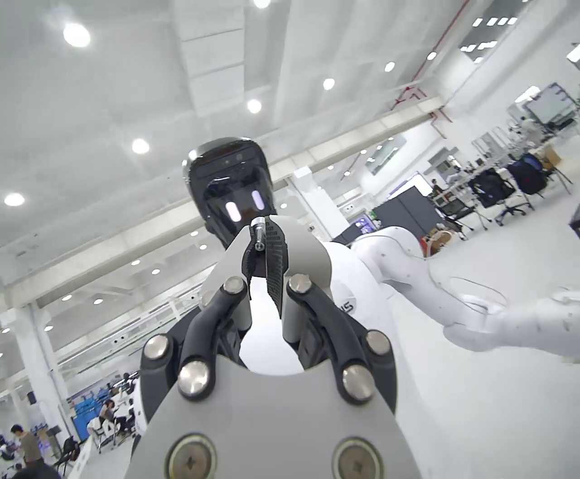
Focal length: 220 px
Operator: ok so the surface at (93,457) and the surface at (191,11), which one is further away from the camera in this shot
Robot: the surface at (93,457)
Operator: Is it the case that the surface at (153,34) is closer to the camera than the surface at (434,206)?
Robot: yes
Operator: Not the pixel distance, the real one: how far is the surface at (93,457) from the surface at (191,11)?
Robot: 24.6 feet
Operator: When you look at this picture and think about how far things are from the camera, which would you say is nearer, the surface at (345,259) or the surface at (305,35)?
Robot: the surface at (345,259)
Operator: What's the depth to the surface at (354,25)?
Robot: 11.8 feet
